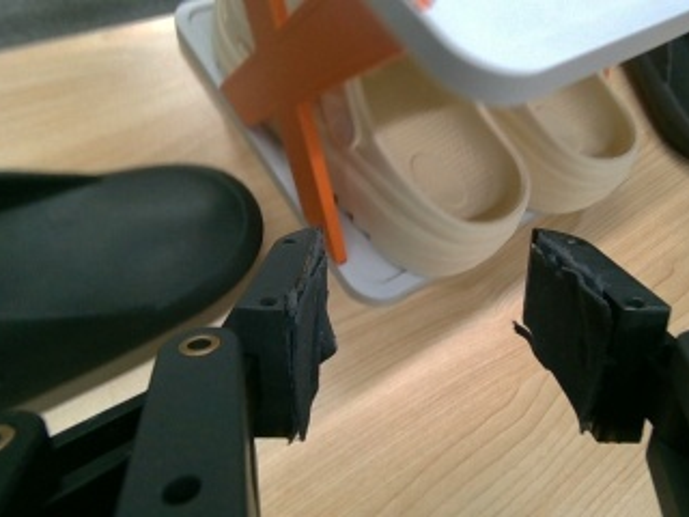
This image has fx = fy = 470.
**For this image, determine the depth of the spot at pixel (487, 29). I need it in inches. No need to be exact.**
Roughly 5 inches

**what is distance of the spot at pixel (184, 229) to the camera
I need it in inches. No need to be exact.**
Roughly 10 inches

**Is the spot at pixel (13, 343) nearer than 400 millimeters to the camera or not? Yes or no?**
Yes

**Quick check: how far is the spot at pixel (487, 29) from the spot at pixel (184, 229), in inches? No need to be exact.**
Roughly 7 inches

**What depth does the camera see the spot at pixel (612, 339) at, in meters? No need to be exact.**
Roughly 0.07 meters

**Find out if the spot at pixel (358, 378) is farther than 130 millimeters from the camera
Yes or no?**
Yes

